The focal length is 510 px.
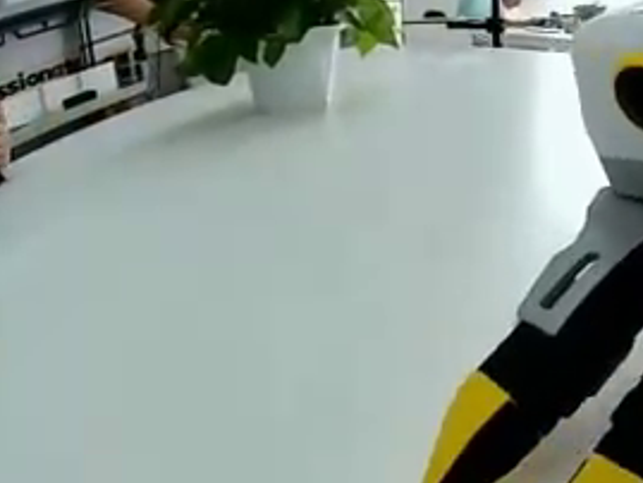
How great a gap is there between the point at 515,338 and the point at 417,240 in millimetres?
172

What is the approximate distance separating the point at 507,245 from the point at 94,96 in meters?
2.38

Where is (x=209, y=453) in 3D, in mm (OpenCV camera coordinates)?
(-47, 80, 184)

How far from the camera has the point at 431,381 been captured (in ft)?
0.67

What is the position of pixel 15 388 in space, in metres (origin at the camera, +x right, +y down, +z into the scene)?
(-0.177, 0.070, 0.241)

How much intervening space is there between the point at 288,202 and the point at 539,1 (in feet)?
17.51

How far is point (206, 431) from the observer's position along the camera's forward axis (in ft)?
0.64

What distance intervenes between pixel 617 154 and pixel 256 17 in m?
0.63

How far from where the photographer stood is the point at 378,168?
46.5 centimetres

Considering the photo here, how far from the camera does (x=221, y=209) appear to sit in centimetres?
41.9

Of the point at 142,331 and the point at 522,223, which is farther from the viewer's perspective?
the point at 522,223

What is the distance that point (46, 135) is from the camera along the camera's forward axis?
2277 millimetres

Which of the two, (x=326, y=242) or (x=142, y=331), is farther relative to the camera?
(x=326, y=242)

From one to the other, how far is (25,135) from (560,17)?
3.94 m

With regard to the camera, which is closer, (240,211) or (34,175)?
(240,211)

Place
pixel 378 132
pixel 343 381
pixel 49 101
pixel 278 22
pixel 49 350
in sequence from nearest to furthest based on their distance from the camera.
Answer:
1. pixel 343 381
2. pixel 49 350
3. pixel 378 132
4. pixel 278 22
5. pixel 49 101

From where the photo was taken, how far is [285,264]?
1.037 ft

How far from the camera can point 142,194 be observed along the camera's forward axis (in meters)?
0.50

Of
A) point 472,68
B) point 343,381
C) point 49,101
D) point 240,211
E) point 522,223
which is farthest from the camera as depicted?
point 49,101

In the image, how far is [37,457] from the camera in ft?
0.63

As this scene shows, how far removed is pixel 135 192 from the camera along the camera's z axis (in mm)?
513

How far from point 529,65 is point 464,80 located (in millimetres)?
342

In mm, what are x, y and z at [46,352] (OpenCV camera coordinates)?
(-168, 56, 267)
